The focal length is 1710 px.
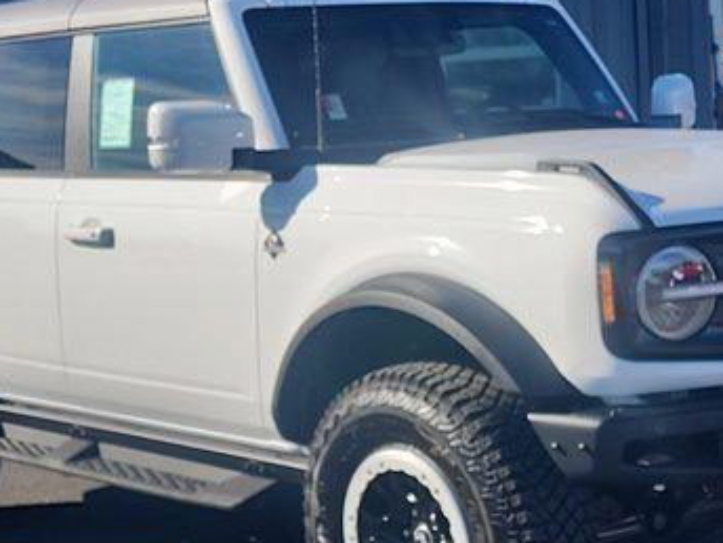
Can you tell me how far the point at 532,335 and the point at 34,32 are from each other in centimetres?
264

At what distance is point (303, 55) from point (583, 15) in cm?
1125

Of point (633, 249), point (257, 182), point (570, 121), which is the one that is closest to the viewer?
point (633, 249)

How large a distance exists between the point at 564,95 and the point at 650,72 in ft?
34.5

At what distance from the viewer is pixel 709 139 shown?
5.13 m

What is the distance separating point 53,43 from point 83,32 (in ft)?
0.62

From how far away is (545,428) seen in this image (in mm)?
4001

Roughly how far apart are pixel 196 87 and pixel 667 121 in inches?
74.0

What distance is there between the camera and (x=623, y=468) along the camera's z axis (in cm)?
389

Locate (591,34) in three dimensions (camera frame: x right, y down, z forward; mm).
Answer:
(2183, -2241, 16204)

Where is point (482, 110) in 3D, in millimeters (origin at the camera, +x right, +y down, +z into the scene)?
(401, -533, 5668)

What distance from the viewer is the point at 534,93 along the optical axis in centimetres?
586

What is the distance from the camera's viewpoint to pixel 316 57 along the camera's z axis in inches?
195

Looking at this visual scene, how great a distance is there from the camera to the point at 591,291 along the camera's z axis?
3976 mm

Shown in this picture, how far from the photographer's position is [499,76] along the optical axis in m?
5.83

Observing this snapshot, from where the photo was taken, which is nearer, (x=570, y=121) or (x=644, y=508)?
(x=644, y=508)

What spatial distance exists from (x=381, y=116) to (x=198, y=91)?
58 cm

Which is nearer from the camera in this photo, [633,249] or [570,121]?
[633,249]

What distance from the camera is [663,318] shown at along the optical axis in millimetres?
4030

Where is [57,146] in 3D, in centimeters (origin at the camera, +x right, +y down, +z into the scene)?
(-102, -42, 578)

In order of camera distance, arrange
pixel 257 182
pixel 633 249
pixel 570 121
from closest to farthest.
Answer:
pixel 633 249 < pixel 257 182 < pixel 570 121

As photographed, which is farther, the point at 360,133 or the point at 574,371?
the point at 360,133

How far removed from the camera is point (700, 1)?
16.2 meters
